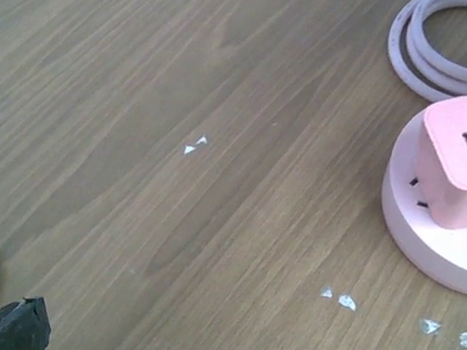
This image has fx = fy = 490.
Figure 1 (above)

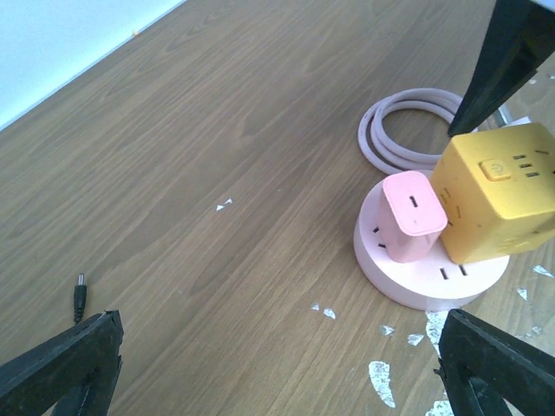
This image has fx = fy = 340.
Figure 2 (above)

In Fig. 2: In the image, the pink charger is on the right.
